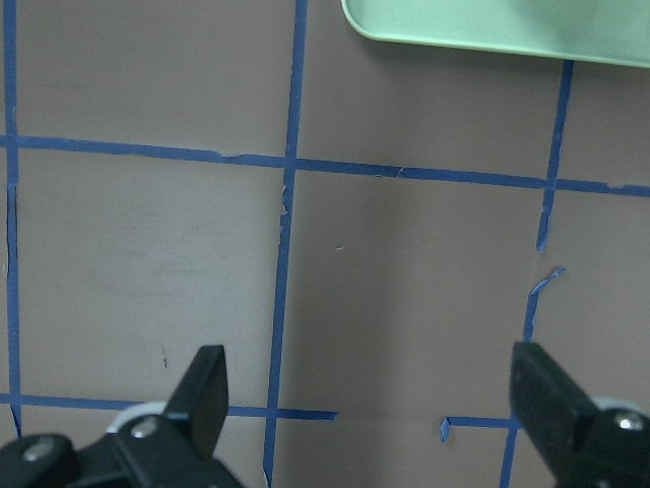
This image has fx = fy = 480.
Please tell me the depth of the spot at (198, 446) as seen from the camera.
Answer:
Somewhere near 11.2 cm.
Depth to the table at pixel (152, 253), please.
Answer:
42.5 cm, roughly.
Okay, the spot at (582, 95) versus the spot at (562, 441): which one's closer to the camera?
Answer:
The spot at (562, 441) is the nearer one.
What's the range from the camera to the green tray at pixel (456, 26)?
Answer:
Close to 40.8 cm.
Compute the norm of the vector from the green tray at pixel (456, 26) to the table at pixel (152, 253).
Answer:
Around 33.2 cm.
